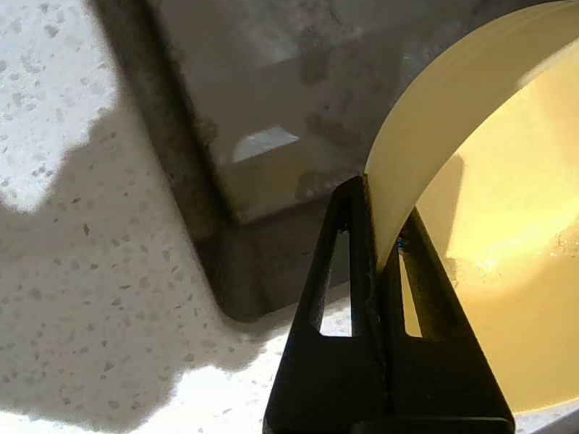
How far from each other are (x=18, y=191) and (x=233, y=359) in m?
0.10

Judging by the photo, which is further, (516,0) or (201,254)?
(516,0)

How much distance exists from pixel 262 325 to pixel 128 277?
5.7 centimetres

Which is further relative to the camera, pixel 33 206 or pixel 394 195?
pixel 33 206

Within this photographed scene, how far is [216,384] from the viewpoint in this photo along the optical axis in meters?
0.20

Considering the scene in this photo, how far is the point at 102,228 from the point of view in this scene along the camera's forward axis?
7.27 inches

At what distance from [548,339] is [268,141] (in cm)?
29.3

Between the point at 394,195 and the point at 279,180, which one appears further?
the point at 279,180

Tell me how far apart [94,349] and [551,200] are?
7.07 inches

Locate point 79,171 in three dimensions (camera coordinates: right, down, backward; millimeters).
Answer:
(-78, -17, -181)

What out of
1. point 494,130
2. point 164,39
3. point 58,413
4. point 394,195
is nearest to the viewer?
point 394,195

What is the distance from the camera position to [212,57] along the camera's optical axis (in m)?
0.39

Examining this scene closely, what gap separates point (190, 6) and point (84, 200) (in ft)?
0.84

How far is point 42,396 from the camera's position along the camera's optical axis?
0.19 metres

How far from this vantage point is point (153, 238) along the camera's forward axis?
7.40 inches

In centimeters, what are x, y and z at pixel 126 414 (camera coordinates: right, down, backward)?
(-6.6, 8.0, -19.4)

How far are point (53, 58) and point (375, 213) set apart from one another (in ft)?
0.45

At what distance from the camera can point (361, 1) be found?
0.41 metres

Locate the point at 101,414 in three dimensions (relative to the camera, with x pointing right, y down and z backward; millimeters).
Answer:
(-75, 79, -192)

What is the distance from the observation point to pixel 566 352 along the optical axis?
0.14 m

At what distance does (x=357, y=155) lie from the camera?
0.42 metres

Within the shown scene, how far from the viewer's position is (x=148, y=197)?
0.19 m

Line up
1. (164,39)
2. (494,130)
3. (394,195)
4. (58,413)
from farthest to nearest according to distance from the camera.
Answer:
(164,39) → (58,413) → (494,130) → (394,195)
